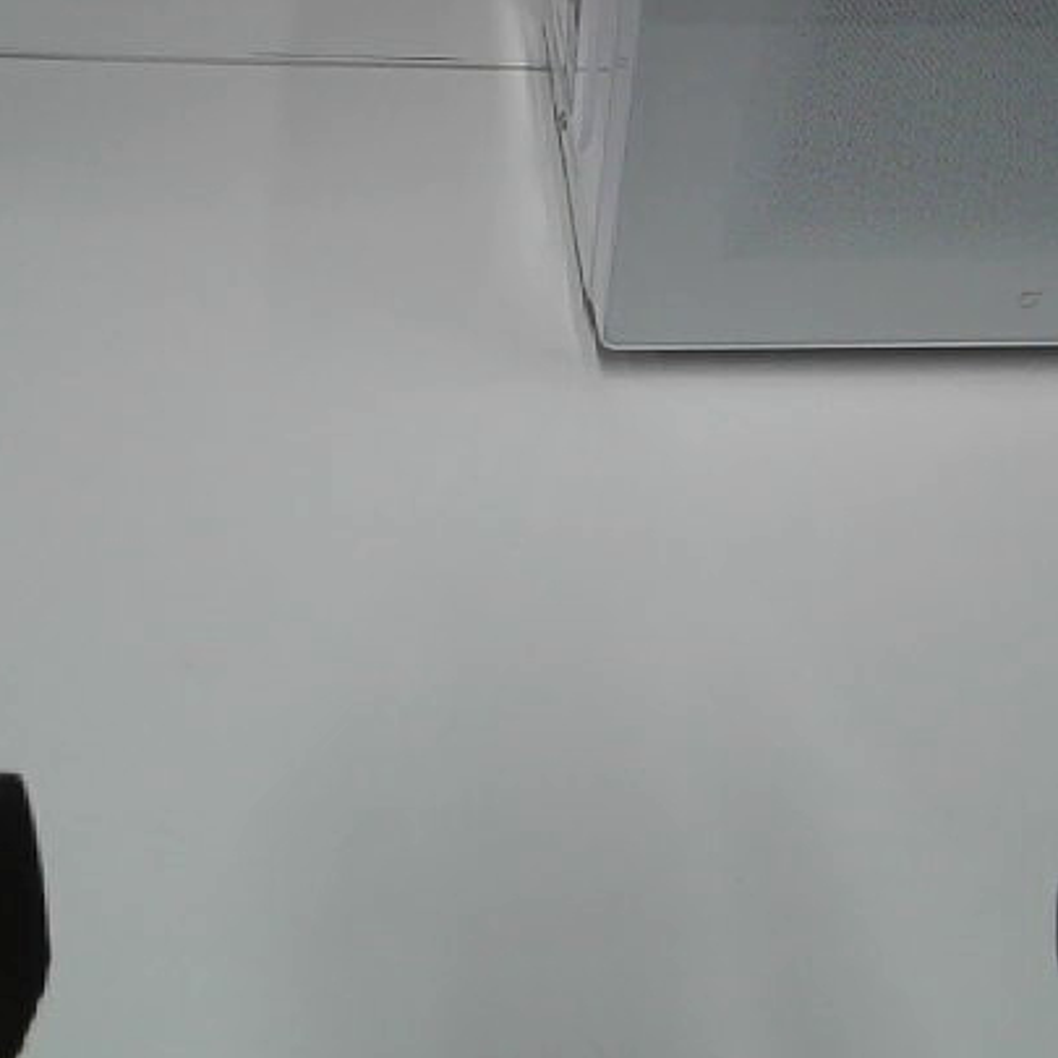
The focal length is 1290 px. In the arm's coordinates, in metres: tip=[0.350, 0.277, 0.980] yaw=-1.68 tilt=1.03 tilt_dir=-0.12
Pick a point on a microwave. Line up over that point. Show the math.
Microwave: pixel (980, 150)
Going straight down, the gripper lands: below the picture
Gap right in the picture ≈ 0.163 m
Gap up in the picture ≈ 0.354 m
Picture right, in the arm's axes = (cos(yaw), sin(yaw)) = (cos(-1.68), sin(-1.68)) = (-0.109, -0.994)
Picture up, in the arm's axes = (-sin(yaw), cos(yaw)) = (0.994, -0.109)
Move = gap right · picture right + gap up · picture up = 0.163 · (-0.109, -0.994) + 0.354 · (0.994, -0.109) = (0.334, -0.201) m
Goal = tip + move = (0.350, 0.277) + (0.334, -0.201) = (0.684, 0.076) m
Distance to move = √(0.334² + (-0.201)²) = 0.390 m
Lined up already (within 0.02 m)? 0.390 ≥ 0.02, so no
